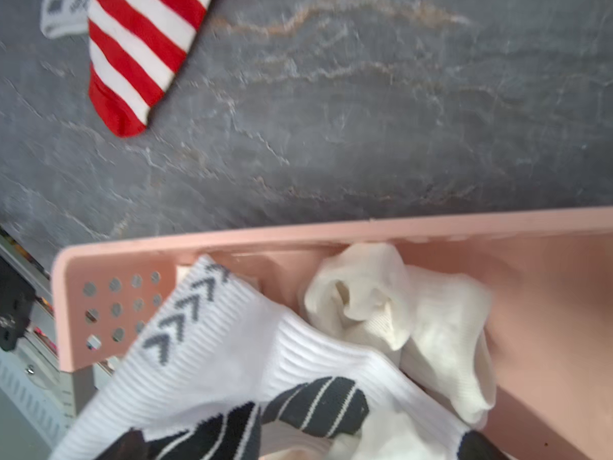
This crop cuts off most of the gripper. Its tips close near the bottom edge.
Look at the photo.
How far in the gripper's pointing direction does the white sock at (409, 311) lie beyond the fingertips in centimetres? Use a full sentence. Ignoring sideways offset, the white sock at (409, 311) is ahead of the fingertips along the tool axis by 6.3 cm.
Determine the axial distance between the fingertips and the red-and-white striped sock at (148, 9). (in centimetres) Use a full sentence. In the pointing direction, the distance still to close between the jaws and the red-and-white striped sock at (148, 9) is 20.9 cm.
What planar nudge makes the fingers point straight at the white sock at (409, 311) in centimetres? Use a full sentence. The end effector points straight at the white sock at (409, 311) after shifting 4.8 cm right and 0.2 cm up.
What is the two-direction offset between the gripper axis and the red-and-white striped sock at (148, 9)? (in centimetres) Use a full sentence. The sideways and vertical offset from the gripper's axis to the red-and-white striped sock at (148, 9) is 10.2 cm left and 12.5 cm up.
